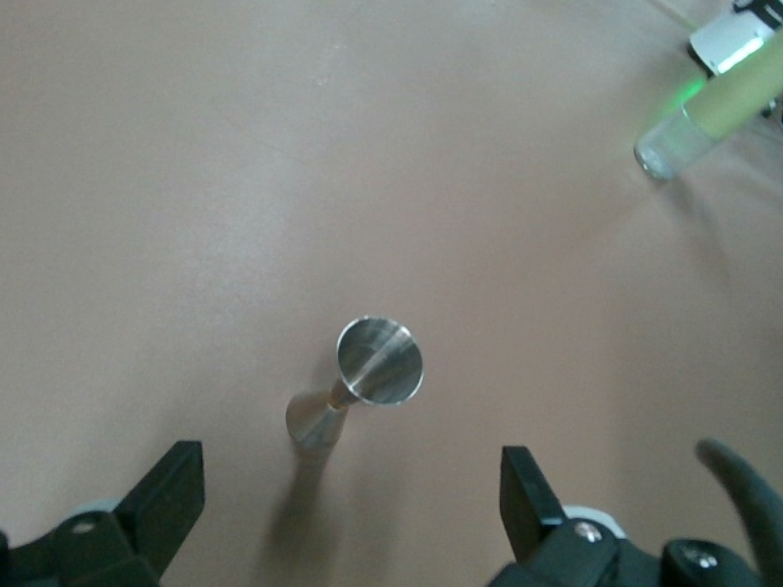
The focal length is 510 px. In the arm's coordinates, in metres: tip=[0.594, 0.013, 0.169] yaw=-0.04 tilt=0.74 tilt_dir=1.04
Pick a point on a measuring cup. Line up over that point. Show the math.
Measuring cup: pixel (362, 391)
Going straight down, the gripper lands at: (255, 526)
Offset right in the picture ≈ 0.029 m
Offset up in the picture ≈ 0.053 m
Picture right, in the arm's axes = (cos(yaw), sin(yaw)) = (cos(-0.04), sin(-0.04)) = (0.999, -0.040)
Picture up, in the arm's axes = (-sin(yaw), cos(yaw)) = (0.040, 0.999)
Move = offset right * picture right + offset up * picture up = 0.029 * (0.999, -0.040) + 0.053 * (0.040, 0.999) = (0.031, 0.052) m
Target = tip + move = (0.594, 0.013) + (0.031, 0.052) = (0.625, 0.065) m
Length of the move = sqrt(0.031^2 + 0.052^2) = 0.061 m
Lined up before moving (within 0.02 m)? 0.061 >= 0.02, so no
